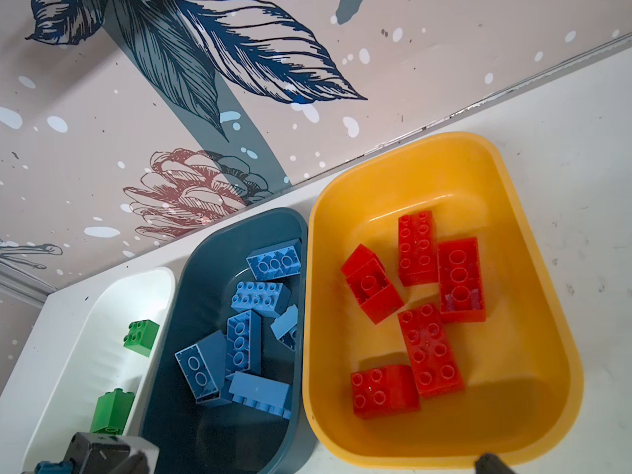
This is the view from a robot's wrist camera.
[request] To put the yellow plastic tub seen at (512, 414) dead centre, is aiming the camera a bit more to the left the correct fix?
[reply] no
[request] After a left-right mirror of this image, would the green brick seen at (144, 329) sit in the left or right half?
[reply] right
[request] If every pixel's x is replaced by the image width minus x, which side of the blue lego seen at (257, 392) does the green brick seen at (144, 329) land on, right or left?
[reply] right
